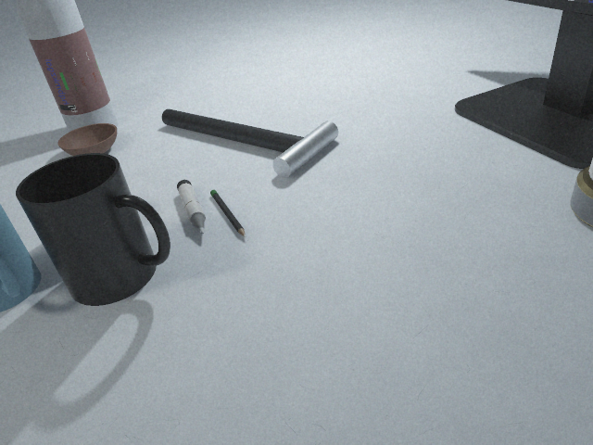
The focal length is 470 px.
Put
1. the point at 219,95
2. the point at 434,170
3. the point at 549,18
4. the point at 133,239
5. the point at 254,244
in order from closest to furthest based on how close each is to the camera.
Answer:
the point at 133,239 → the point at 254,244 → the point at 434,170 → the point at 219,95 → the point at 549,18

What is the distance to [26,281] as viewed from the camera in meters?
0.44

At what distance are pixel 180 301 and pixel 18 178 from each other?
0.39 metres

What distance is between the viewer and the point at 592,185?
42.4cm

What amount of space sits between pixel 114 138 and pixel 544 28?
83.0 centimetres

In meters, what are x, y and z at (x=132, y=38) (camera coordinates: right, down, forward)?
(-0.430, -0.483, 1.229)

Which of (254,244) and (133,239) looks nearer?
(133,239)

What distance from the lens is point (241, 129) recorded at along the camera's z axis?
2.082 ft

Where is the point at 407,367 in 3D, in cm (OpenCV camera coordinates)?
(7.9, 10.3, 33.2)

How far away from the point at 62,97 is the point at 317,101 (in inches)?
15.04

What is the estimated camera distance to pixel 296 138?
59.0 cm

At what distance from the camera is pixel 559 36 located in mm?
571

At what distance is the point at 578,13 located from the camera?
1.771ft

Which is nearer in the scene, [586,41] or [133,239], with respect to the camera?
[133,239]

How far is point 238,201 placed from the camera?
1.748 ft

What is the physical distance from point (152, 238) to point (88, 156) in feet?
0.37

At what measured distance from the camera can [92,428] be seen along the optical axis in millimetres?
321
